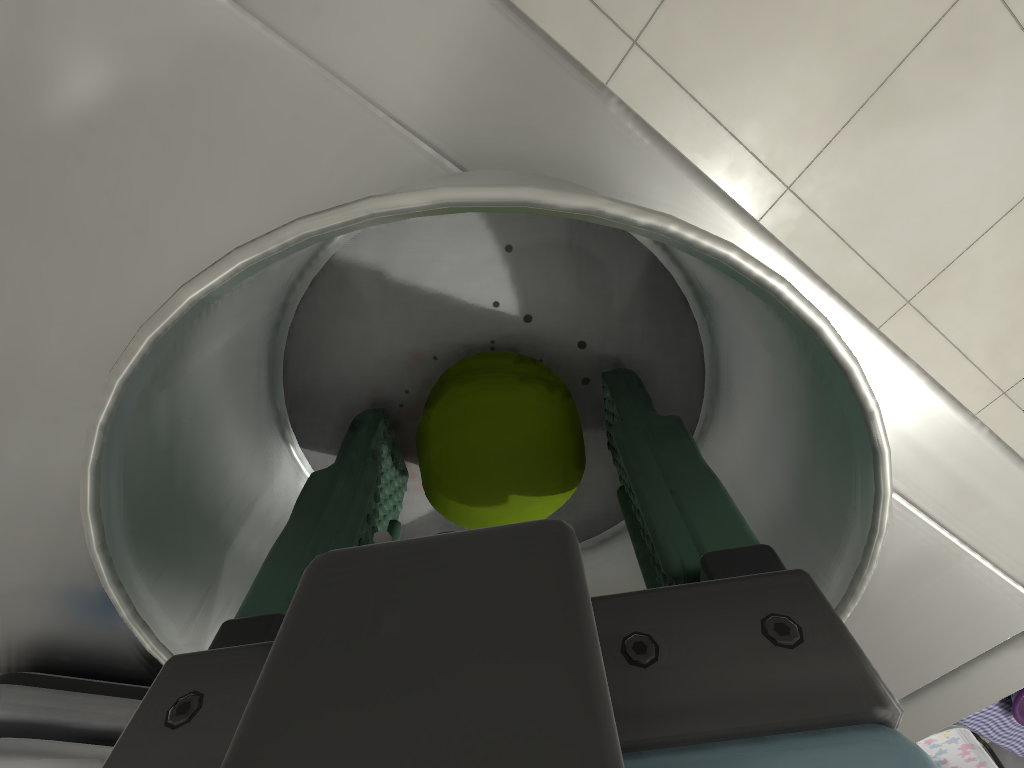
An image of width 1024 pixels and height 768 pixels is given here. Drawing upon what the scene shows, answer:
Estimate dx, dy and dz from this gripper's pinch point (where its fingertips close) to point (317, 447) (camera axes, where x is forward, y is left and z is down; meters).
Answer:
(0.011, 0.063, 0.008)

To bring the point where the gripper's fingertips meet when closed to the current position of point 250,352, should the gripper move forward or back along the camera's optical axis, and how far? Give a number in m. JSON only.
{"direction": "back", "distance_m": 0.024}

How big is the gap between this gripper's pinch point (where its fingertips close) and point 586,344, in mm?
38

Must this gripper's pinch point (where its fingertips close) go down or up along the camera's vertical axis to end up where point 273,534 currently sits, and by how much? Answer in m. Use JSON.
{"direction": "down", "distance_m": 0.033}

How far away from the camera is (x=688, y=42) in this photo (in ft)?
2.706

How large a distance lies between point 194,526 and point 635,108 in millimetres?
964

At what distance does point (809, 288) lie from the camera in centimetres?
14.9

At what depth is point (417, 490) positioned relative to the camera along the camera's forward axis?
17.8cm

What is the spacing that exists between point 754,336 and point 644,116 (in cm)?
91.2

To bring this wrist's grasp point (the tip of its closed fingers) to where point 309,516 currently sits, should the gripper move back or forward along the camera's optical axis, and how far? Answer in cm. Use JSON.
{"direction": "back", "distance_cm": 4.7}

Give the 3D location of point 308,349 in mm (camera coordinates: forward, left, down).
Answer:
(151, 63, -11)

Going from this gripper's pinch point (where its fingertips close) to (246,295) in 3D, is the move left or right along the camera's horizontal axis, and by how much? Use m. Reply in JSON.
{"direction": "left", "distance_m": 0.050}

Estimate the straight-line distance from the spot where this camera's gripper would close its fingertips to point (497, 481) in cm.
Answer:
3.5

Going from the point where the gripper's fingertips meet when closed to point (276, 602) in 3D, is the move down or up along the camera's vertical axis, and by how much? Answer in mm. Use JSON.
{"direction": "down", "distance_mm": 27}

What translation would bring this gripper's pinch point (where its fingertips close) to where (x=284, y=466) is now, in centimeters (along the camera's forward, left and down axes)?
(0.6, 7.3, 1.4)

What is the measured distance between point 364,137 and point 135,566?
11.2 centimetres

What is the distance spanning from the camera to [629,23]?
2.659 ft

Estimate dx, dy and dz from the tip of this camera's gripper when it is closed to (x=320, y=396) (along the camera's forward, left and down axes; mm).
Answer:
(1, 59, -9)

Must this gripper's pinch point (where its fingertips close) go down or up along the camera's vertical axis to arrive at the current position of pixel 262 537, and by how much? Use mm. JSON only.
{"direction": "down", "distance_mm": 32}

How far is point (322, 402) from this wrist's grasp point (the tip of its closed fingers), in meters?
0.059
